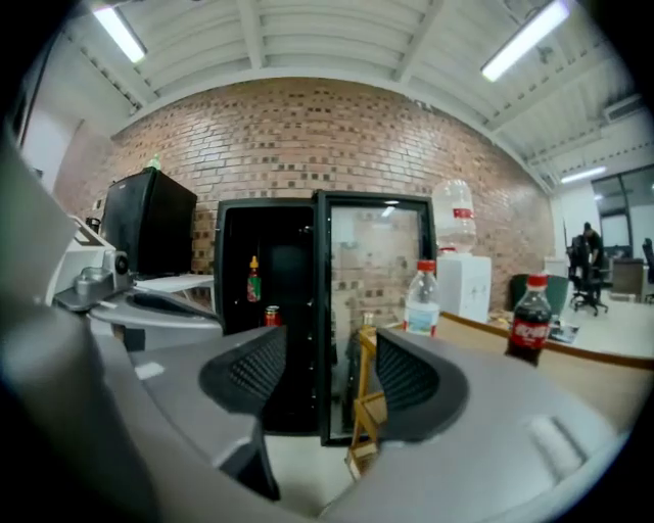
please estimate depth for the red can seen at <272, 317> 53.9 centimetres
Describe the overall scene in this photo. This is a wide-angle view of an indoor room with a white ceiling, where a black cabinet or fridge stands open with a bottle and a can inside. Drink bottles stand on a surface to the right near a white water dispenser, and a person and office chairs are visible in the background. Dark gripper fingers extend into the foreground.
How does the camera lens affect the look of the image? The wide fisheye-style lens bends straight lines into curves and leaves dark corners around the picture.
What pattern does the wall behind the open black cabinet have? It has rows of reddish-tan bricks with scattered darker ones among them.
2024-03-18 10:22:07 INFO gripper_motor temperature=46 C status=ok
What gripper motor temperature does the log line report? The log line reports a gripper motor temperature of 46 C.
